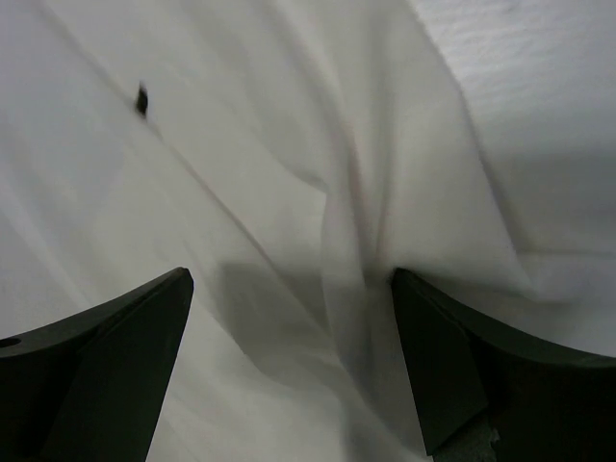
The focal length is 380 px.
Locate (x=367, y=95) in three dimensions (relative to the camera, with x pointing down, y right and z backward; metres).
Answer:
(-0.050, 0.021, -0.134)

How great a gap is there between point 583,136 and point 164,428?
26.0 cm

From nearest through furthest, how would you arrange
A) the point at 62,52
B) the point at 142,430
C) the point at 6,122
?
the point at 142,430
the point at 62,52
the point at 6,122

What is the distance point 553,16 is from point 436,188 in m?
0.059

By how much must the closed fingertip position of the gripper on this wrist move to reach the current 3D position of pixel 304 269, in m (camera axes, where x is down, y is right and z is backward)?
(-0.003, 0.005, -0.014)

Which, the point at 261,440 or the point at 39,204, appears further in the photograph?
the point at 39,204

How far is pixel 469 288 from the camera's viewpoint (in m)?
0.137

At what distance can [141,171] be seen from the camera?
186 millimetres

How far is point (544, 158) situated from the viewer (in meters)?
0.119

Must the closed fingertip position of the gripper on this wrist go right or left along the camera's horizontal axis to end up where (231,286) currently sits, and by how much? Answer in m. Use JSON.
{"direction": "left", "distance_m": 0.031}

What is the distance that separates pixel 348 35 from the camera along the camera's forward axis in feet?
0.431

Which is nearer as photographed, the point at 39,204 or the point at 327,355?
the point at 327,355

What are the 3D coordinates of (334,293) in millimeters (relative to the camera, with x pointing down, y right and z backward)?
(23, 11, -157)

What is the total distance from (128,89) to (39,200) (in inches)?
3.97

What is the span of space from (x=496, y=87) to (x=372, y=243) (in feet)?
0.220

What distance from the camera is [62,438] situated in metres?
0.073

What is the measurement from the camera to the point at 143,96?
0.173 meters

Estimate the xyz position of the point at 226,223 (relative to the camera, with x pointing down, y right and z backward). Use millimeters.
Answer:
(-6, -38, -174)

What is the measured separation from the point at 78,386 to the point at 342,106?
117 millimetres

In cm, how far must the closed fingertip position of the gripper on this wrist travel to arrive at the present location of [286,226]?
2.4

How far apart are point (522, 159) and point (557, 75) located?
0.026 meters

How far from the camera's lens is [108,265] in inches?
8.38

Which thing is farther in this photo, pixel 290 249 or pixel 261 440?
pixel 261 440

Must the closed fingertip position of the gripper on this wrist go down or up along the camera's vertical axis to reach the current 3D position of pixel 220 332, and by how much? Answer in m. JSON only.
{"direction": "down", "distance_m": 0.032}

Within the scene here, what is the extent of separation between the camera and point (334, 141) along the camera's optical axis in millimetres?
143

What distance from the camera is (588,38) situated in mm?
107

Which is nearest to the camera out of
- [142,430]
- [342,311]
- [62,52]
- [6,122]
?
[142,430]
